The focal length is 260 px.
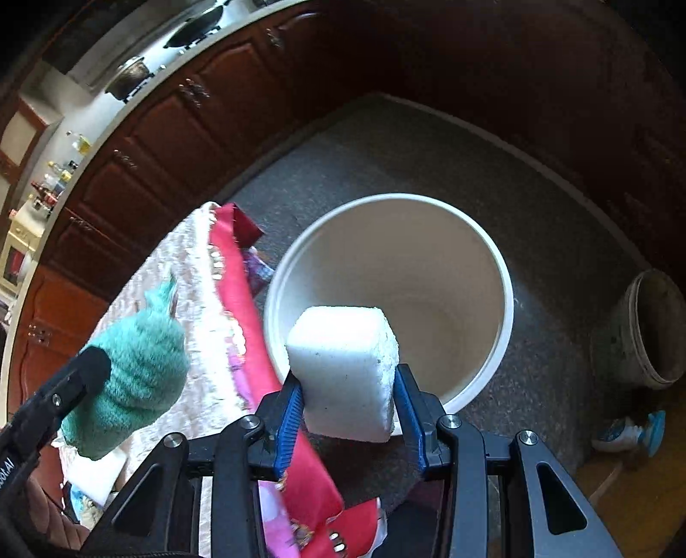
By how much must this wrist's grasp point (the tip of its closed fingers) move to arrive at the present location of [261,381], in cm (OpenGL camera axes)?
(-7.2, -2.7, -8.0)

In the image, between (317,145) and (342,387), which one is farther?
(317,145)

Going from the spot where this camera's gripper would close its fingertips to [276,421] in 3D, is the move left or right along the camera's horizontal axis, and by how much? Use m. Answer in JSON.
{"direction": "left", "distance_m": 0.025}

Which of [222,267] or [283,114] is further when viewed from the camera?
[283,114]

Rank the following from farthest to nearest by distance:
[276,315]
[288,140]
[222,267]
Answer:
1. [288,140]
2. [276,315]
3. [222,267]

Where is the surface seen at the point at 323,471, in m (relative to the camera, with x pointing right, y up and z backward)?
(-0.018, -0.131, -0.181)

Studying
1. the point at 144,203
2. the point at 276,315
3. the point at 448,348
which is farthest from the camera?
the point at 144,203

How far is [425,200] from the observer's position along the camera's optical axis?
11.43 inches

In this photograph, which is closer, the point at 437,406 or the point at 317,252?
the point at 437,406

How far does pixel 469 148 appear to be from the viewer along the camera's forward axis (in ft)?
2.85

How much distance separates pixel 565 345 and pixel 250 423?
0.78 metres

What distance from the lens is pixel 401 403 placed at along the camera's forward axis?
0.10 meters

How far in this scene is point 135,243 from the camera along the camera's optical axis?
3.486ft

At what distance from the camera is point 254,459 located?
0.214 feet

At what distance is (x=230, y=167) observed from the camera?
1130mm

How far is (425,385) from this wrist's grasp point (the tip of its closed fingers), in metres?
0.34

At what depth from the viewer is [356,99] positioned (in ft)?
3.85

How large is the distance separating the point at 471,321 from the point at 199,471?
0.42 m

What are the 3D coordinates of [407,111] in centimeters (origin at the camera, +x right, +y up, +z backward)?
(32.3, 100.7, -107.9)

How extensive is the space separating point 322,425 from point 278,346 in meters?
0.17

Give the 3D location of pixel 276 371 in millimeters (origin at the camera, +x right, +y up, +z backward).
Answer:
(-66, -63, -245)

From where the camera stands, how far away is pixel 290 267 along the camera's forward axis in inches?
13.07

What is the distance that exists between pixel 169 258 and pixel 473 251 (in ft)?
1.25

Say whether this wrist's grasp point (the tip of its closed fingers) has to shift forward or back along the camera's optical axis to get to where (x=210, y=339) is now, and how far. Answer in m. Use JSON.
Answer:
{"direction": "forward", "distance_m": 0.077}

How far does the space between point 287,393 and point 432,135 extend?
123.6 cm

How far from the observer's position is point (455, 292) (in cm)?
40.9

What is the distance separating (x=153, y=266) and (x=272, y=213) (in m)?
0.86
